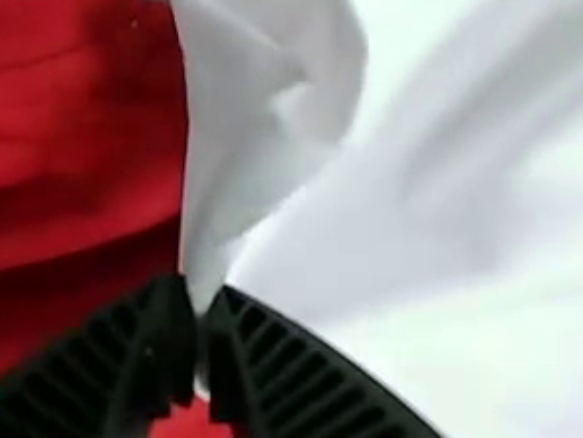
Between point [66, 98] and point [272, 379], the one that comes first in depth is point [272, 379].
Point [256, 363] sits 11 centimeters from the camera.
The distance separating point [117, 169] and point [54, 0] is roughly 4 centimeters.
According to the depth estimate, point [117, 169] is 19 centimeters from the camera.
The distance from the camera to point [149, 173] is 19 centimeters.
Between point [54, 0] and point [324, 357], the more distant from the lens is point [54, 0].
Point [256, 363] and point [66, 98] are 9 centimeters apart.
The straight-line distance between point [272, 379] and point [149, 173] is 9 centimeters.
